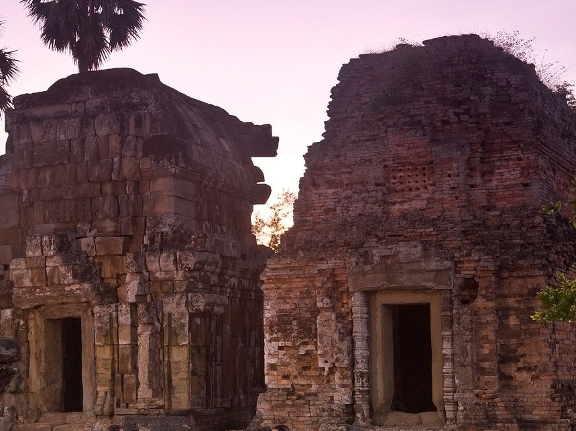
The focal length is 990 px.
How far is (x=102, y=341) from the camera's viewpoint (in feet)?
57.3

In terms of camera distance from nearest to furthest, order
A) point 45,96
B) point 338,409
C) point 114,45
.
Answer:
1. point 338,409
2. point 45,96
3. point 114,45

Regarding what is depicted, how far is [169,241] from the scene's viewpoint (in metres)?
17.2

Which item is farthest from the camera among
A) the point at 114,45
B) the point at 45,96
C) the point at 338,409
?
the point at 114,45

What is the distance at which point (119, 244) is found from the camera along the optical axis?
1757 cm

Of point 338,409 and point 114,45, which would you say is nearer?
point 338,409

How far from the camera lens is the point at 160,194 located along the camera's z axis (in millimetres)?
17385

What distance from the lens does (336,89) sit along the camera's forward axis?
17.0m

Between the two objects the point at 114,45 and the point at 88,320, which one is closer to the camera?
the point at 88,320

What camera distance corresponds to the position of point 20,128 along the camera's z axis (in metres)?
18.9

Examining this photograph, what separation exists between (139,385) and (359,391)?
4005mm

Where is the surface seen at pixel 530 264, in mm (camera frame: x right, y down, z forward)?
(3600, 730, 14789)

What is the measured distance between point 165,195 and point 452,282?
5323 millimetres

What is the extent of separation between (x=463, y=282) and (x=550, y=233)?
153cm

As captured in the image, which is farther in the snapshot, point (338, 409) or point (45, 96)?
point (45, 96)

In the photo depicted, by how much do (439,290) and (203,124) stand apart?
6359mm

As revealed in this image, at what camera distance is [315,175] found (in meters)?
16.8

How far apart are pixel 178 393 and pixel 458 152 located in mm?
6218

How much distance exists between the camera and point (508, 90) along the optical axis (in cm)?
1611

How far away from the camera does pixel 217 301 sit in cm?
1760

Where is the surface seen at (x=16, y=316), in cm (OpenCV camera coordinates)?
(-497, 185, 1816)

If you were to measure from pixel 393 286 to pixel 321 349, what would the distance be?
155 cm

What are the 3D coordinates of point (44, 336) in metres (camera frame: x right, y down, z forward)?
(-4.46, 2.23, 18.22)
